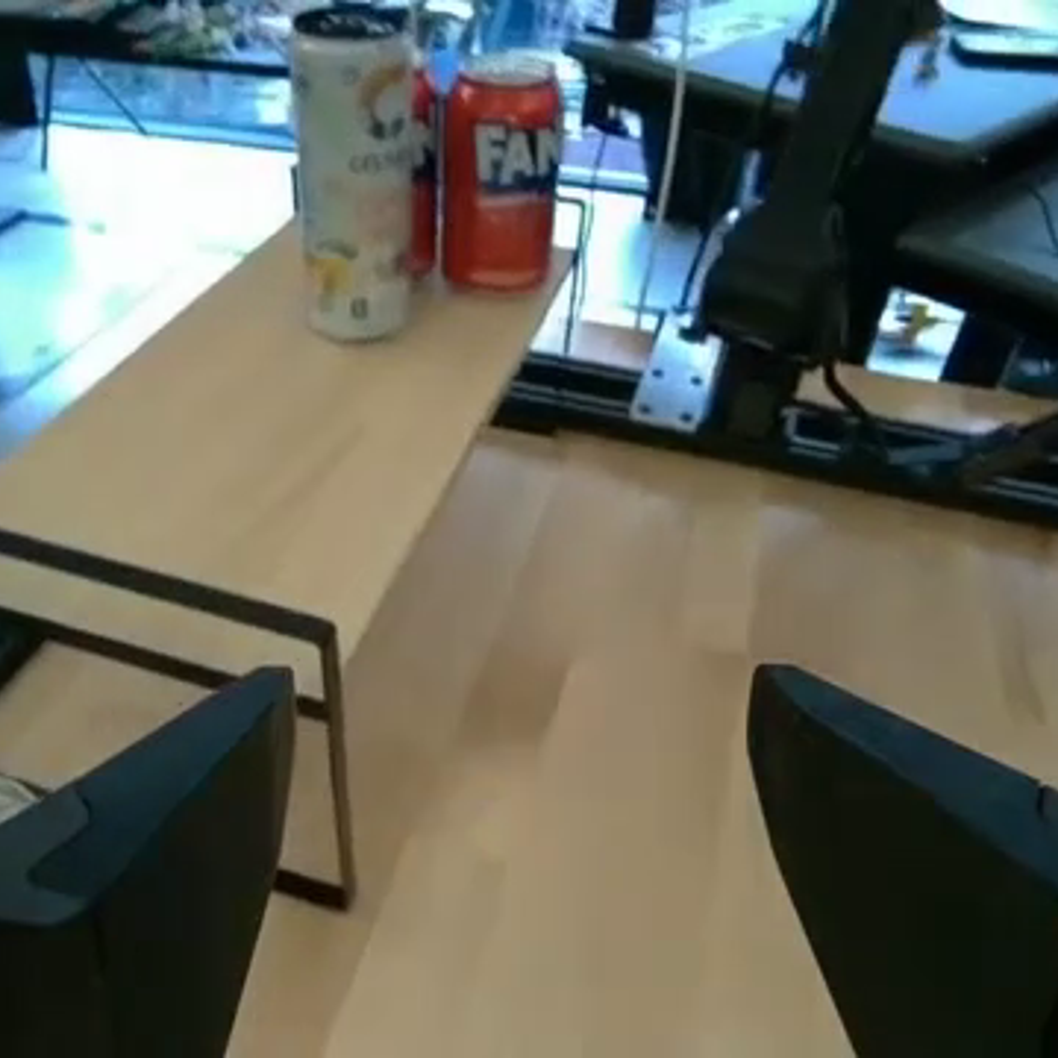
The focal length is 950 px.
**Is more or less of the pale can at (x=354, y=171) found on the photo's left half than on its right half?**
more

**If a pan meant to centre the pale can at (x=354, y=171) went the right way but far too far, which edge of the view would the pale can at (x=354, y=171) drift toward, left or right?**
right

